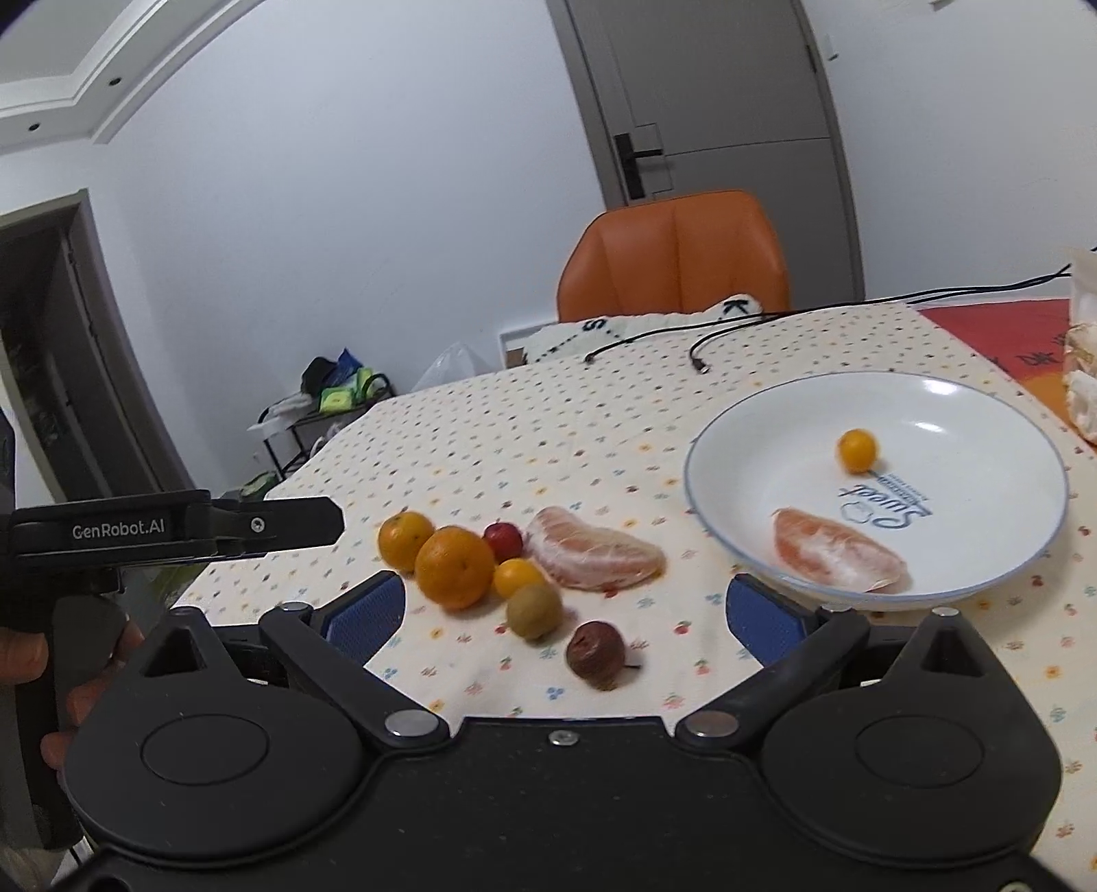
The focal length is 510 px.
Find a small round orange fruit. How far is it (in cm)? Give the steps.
Location: (454, 565)
Endpoints: (419, 550), (490, 586)
Size in the image = sqrt((490 - 419)^2 + (586 - 550)^2) = 80 px
Physical size ≈ 4.1 cm
Depth = focal length * physical size / size in the image = 510 * 4.1 / 80 = 26.1 cm
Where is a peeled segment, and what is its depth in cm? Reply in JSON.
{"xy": [581, 556], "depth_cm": 25.1}
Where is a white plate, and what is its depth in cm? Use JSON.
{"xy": [965, 490], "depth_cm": 21.4}
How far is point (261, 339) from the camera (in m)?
2.015
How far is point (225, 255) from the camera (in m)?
1.833
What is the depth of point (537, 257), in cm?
173.7
